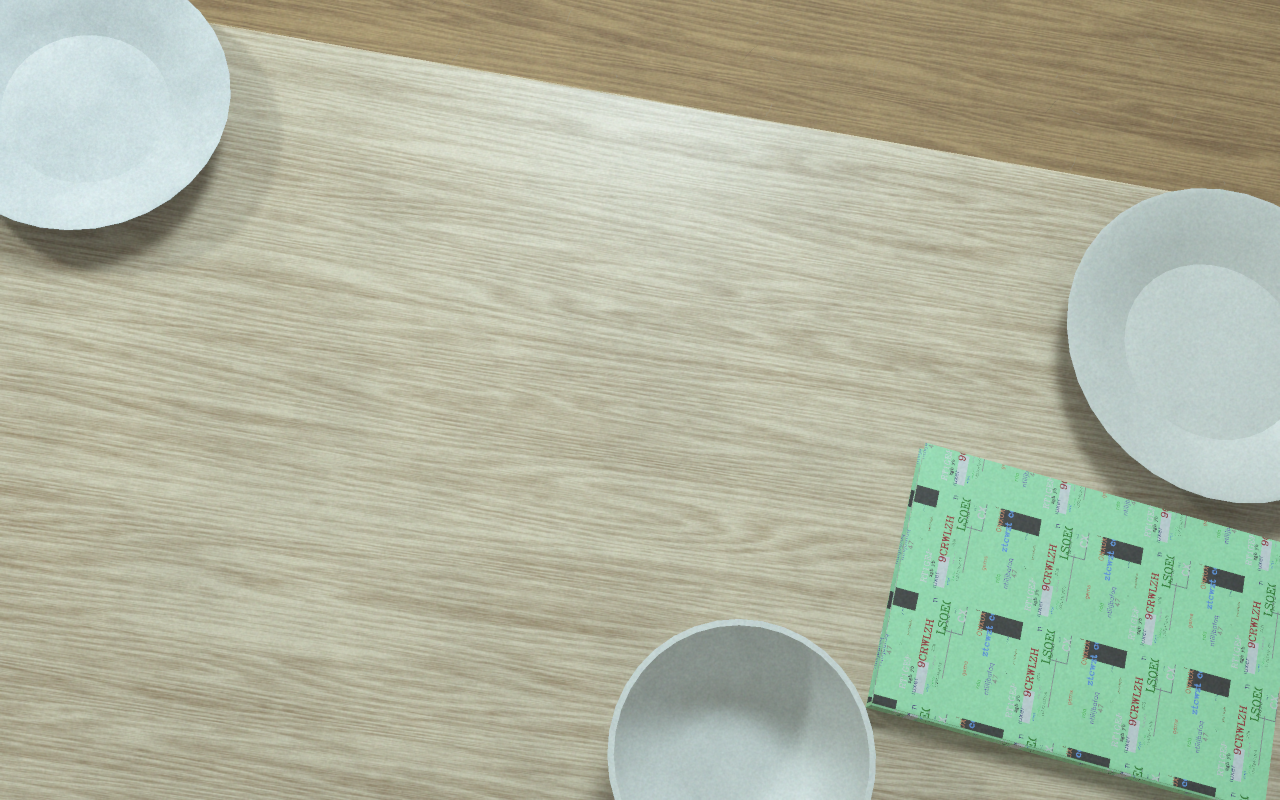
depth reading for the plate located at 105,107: 84.4 cm
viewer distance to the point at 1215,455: 85.3 cm
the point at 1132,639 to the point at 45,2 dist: 66.6 cm
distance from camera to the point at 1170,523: 83.5 cm
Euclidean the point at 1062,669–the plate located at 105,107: 58.3 cm
